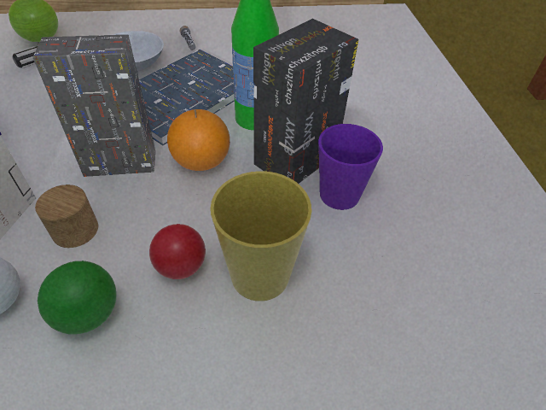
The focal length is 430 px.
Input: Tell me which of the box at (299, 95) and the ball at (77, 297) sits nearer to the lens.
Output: ball
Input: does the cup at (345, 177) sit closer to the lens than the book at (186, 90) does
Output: yes
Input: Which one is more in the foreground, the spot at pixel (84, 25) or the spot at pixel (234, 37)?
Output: spot at pixel (234, 37)
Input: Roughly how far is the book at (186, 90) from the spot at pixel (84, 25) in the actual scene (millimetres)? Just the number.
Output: 321
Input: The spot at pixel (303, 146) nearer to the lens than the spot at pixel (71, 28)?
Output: yes
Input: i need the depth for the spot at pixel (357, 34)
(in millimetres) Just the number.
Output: 818
